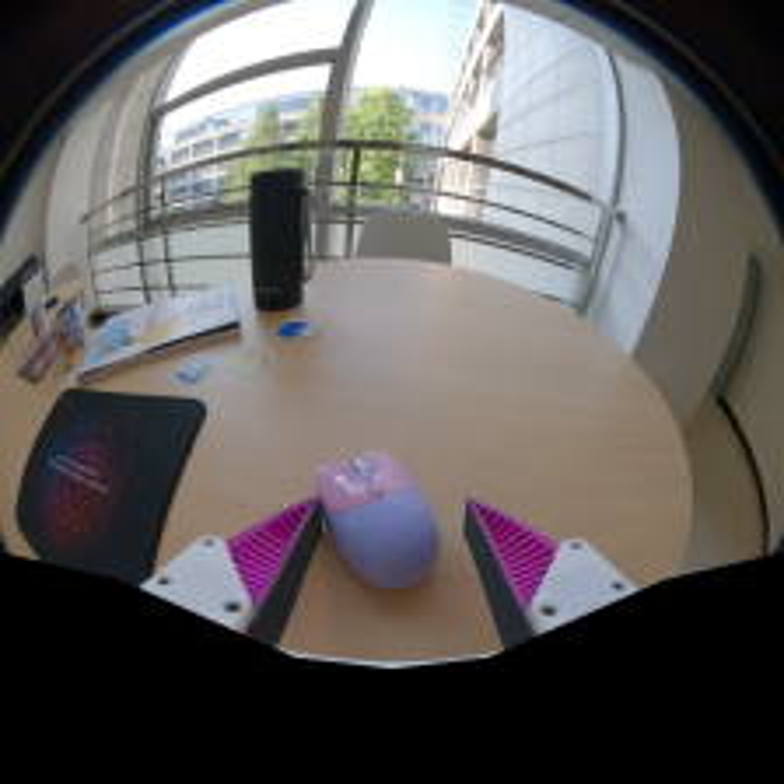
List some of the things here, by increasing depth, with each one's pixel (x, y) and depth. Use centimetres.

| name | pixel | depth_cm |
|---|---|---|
| blue sticker | [197, 369] | 29.7 |
| yellow sticker | [250, 358] | 32.3 |
| black cylindrical speaker | [278, 215] | 33.5 |
| book | [148, 330] | 33.6 |
| blue sticker | [292, 327] | 38.6 |
| white chair | [390, 232] | 100.5 |

